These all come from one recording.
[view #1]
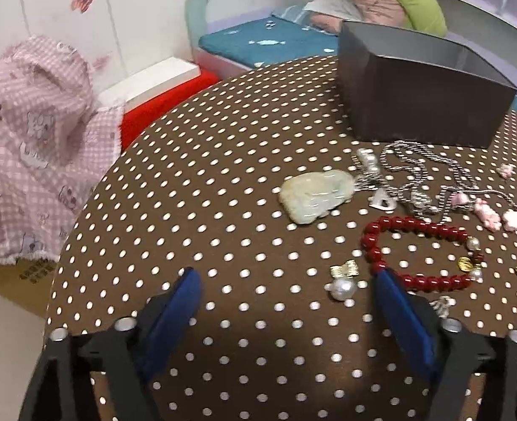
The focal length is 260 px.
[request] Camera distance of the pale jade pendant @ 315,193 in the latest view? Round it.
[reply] 0.14 meters
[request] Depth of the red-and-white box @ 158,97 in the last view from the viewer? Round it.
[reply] 0.96 meters
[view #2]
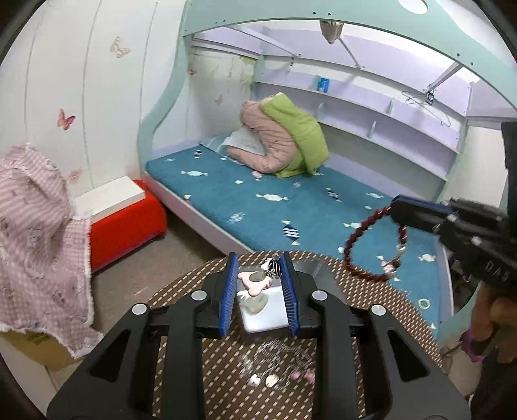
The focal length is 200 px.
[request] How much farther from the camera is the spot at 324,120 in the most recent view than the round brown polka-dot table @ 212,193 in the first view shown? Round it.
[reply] 1.31 meters
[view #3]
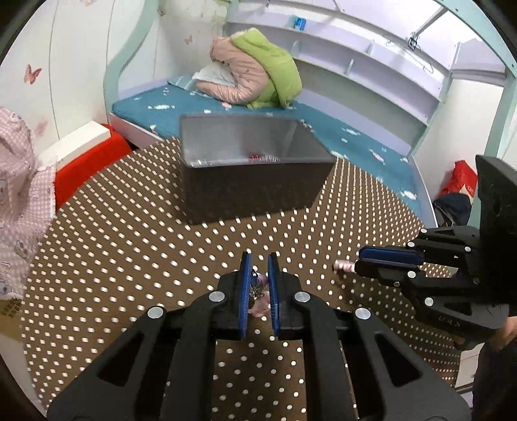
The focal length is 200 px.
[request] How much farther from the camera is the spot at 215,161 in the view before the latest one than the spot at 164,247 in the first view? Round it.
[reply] 1.23 meters
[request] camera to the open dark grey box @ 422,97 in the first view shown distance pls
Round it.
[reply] 0.14 meters
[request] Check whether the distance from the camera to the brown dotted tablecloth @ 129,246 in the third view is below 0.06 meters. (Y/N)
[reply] N
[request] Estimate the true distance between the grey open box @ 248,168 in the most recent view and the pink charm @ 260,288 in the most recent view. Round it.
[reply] 0.09 meters
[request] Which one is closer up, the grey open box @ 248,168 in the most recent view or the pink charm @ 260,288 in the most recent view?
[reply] the pink charm
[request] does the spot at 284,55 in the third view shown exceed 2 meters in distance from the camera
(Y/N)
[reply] N
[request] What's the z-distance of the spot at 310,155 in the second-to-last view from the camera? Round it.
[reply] 1.29 meters
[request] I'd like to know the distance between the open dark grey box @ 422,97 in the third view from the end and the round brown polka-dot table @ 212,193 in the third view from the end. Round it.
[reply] 0.15 meters
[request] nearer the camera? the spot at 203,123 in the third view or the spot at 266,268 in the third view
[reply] the spot at 266,268 in the third view
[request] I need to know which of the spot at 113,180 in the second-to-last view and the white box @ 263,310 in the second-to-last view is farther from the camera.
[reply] the spot at 113,180 in the second-to-last view
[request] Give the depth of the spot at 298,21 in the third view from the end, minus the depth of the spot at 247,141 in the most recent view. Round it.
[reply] 0.95 meters
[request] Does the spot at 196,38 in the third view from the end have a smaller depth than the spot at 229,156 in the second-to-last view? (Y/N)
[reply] Y
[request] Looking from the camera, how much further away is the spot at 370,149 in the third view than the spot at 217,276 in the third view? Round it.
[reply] 1.01 meters
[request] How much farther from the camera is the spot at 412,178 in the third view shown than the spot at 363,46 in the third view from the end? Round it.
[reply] 0.92 meters
